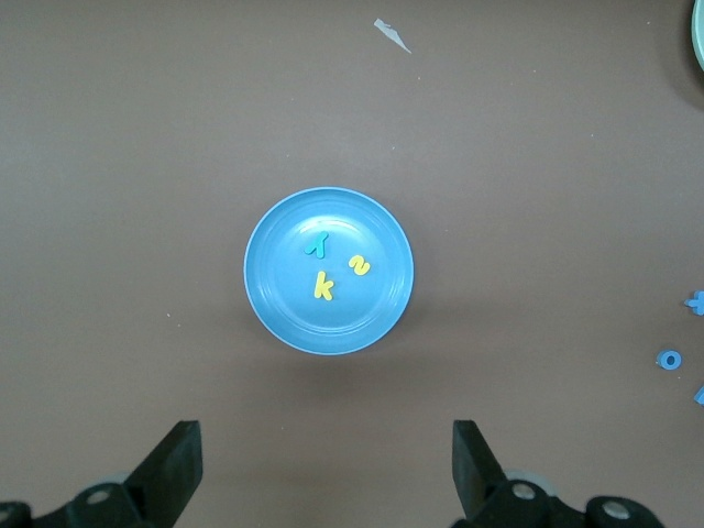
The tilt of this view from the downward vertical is 6 deg.
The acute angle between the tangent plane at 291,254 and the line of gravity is 87 deg.
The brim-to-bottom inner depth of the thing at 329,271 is 1.8 centimeters.
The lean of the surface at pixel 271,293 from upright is 65 deg.
